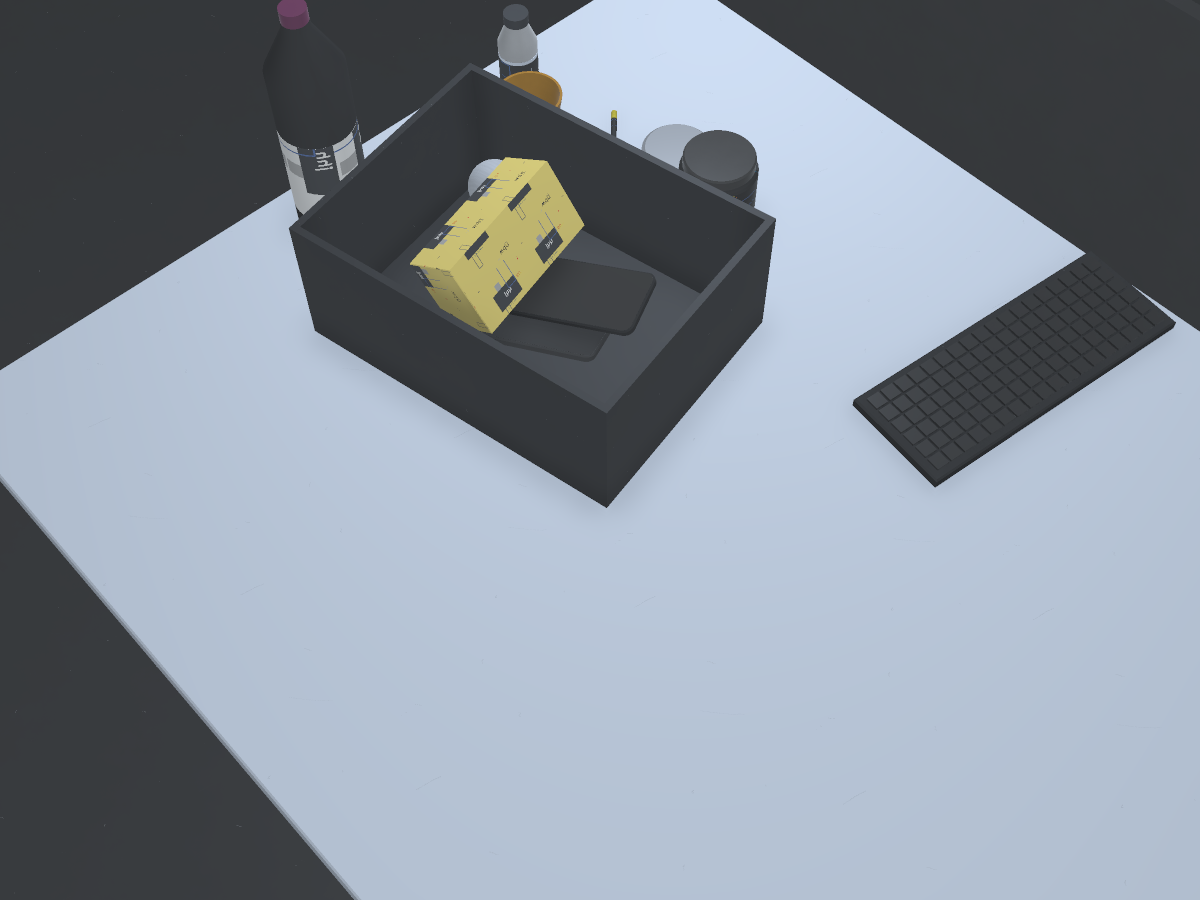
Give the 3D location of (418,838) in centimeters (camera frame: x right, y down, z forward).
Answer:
(-16.4, 35.2, 139.6)

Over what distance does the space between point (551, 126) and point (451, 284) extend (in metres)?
0.281

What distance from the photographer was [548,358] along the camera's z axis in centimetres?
169.4

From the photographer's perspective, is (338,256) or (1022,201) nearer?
(338,256)

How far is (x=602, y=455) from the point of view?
151.4 centimetres

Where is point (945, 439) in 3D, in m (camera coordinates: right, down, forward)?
(0.362, -0.011, 1.616)

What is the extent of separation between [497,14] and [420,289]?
1.672 meters

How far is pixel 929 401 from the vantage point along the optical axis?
5.390ft

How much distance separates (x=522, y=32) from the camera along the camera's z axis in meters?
1.816

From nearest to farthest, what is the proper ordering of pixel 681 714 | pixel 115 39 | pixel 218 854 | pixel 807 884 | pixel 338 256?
1. pixel 807 884
2. pixel 681 714
3. pixel 338 256
4. pixel 218 854
5. pixel 115 39

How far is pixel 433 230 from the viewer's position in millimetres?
1799

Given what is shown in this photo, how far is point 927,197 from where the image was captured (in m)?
1.828

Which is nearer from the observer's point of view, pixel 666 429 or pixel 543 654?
pixel 543 654

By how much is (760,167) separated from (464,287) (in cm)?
51.1

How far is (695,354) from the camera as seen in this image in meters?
1.583

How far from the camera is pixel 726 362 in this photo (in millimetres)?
1687

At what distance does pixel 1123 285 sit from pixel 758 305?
418mm
